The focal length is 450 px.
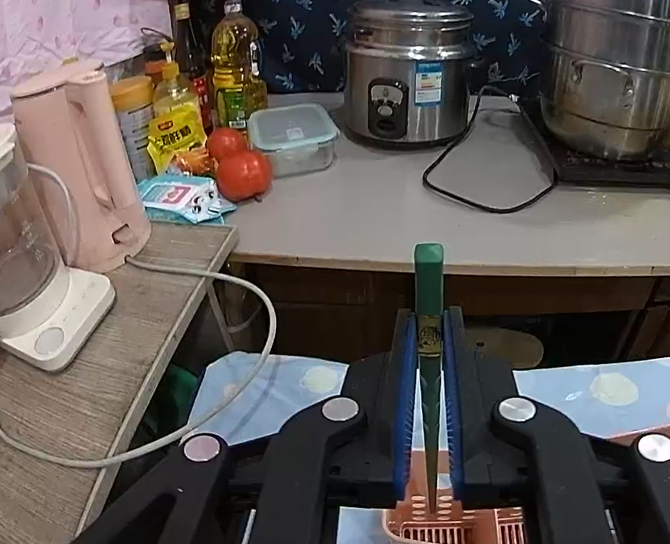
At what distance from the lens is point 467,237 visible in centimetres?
58.6

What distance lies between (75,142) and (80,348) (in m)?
0.221

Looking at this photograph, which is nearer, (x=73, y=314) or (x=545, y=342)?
(x=73, y=314)

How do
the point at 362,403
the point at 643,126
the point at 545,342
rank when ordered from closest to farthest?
1. the point at 362,403
2. the point at 643,126
3. the point at 545,342

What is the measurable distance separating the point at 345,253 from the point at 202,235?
0.630 feet

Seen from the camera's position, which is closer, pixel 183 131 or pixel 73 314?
pixel 73 314

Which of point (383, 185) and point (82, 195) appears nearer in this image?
point (82, 195)

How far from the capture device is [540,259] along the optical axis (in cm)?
53.6

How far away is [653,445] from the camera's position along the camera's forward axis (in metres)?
0.057

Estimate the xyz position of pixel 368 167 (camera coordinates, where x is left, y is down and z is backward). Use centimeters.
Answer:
(-5.6, -17.9, -76.2)

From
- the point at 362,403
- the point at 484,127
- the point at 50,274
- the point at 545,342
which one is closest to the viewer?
the point at 362,403

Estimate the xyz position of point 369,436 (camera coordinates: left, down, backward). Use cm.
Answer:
(-0.5, 3.0, -8.0)

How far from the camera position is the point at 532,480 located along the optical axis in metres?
0.062

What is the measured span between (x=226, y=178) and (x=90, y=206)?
0.241 meters

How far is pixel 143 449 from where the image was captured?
338 millimetres

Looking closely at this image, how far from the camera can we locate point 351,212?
2.147 feet

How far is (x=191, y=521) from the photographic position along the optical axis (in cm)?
5.7

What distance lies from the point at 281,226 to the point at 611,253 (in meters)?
0.461

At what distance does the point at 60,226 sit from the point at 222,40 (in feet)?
1.584

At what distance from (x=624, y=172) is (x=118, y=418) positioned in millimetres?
781

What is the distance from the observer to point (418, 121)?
0.745m

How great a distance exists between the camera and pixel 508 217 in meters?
0.612

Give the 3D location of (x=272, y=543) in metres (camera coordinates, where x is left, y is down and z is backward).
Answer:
(0.010, 0.037, -0.053)
